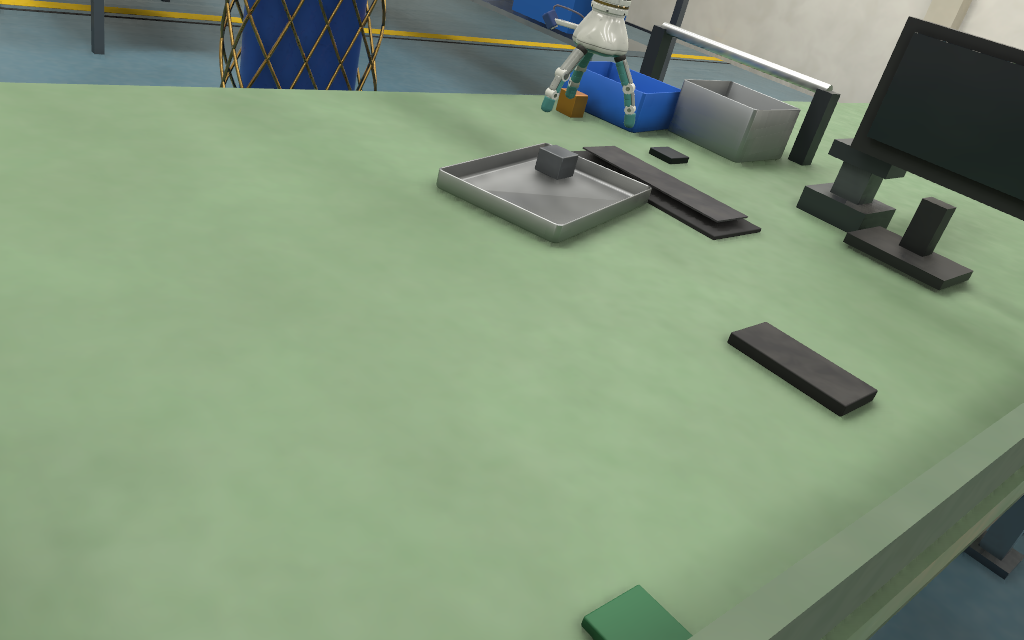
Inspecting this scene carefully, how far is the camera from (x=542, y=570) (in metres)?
0.592

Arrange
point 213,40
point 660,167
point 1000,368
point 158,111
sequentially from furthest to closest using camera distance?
1. point 213,40
2. point 660,167
3. point 158,111
4. point 1000,368

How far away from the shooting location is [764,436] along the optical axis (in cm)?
82.2

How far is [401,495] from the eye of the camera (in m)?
0.625

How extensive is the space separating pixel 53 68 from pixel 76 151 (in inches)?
120.53

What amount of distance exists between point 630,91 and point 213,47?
3.800 metres

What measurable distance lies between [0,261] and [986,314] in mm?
1354

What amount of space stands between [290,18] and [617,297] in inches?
52.94

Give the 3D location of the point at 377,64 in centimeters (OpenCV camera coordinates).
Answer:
(-82.7, -157.0, 496.4)

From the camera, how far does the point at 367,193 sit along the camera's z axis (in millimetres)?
1128

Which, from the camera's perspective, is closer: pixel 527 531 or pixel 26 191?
pixel 527 531

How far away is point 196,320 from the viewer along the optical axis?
0.764 m

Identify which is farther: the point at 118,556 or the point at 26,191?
the point at 26,191

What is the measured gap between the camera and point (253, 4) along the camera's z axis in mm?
1913

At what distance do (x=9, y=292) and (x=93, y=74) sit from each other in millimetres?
3383

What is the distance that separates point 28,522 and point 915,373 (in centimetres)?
98.0

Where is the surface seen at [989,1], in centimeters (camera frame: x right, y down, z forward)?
(391.9, -261.4, 662.9)

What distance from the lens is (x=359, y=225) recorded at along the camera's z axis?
1032 mm

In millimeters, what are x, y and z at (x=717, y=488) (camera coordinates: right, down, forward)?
(185, 152, 728)

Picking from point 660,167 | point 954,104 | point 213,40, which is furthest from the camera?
point 213,40

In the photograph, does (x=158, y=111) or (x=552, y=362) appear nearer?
(x=552, y=362)

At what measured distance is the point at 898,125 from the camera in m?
1.381

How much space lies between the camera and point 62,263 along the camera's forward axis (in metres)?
0.795
